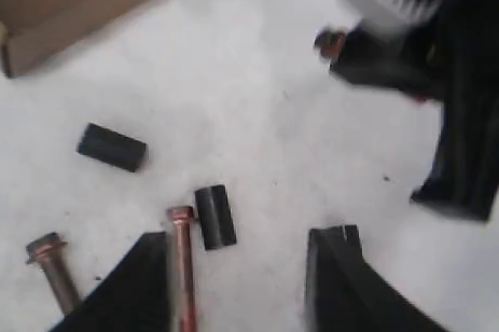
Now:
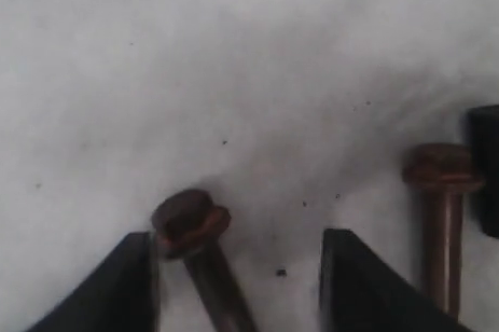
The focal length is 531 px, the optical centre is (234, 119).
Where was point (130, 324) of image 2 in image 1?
on the gripper
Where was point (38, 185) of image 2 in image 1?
out of view
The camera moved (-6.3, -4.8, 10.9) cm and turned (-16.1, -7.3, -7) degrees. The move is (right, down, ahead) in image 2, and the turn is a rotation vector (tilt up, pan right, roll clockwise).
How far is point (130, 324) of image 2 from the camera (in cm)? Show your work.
Match in image 1: it moves with the camera, so can't triangulate
Depth ~ 9.2 cm
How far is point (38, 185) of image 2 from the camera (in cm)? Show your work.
Match in image 1: out of view, so can't triangulate
Depth ~ 14.1 cm
